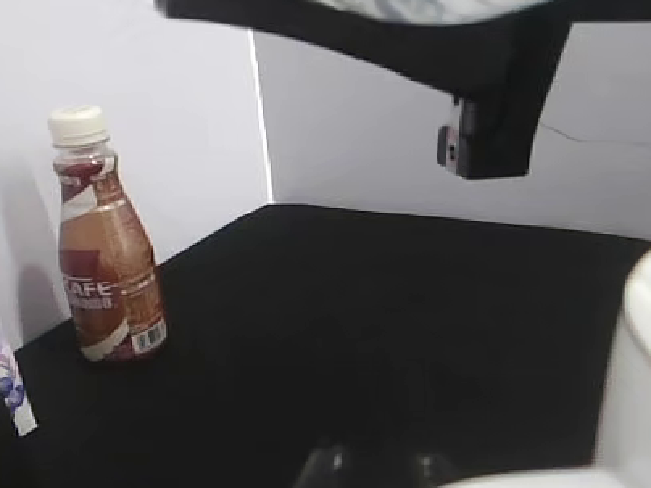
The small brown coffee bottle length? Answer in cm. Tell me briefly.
15.9 centimetres.
